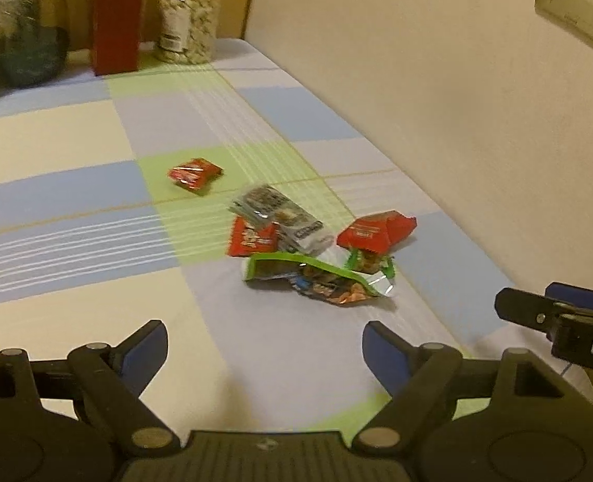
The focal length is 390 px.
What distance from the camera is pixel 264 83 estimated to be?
554 millimetres

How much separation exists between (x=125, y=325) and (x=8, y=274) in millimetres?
108

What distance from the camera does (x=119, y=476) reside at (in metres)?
0.049

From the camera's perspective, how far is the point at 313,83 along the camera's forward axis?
0.569 m

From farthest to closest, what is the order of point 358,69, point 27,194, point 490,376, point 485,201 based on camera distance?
1. point 358,69
2. point 485,201
3. point 27,194
4. point 490,376

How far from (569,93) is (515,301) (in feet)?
0.710

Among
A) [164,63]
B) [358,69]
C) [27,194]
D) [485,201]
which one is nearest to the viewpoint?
[27,194]

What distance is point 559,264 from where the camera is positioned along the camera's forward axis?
0.317 m

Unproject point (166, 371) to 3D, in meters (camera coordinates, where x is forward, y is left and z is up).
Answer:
(0.224, 0.080, -0.082)

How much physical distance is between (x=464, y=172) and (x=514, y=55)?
0.141m

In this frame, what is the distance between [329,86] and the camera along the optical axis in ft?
1.780

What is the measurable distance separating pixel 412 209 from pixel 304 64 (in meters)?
0.319

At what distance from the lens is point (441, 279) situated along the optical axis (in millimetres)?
343

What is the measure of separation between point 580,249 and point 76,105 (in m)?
0.586

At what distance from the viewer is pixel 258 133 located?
1.459 feet

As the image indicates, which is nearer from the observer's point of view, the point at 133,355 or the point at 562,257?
the point at 133,355

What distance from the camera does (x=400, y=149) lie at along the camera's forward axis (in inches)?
18.24

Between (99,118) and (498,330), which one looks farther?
(99,118)

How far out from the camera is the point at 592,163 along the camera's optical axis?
0.267 metres

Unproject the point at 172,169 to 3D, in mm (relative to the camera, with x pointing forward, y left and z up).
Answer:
(341, 113, 66)

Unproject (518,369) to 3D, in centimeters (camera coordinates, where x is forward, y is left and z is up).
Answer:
(8.4, -5.8, -3.3)

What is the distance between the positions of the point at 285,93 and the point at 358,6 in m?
0.169
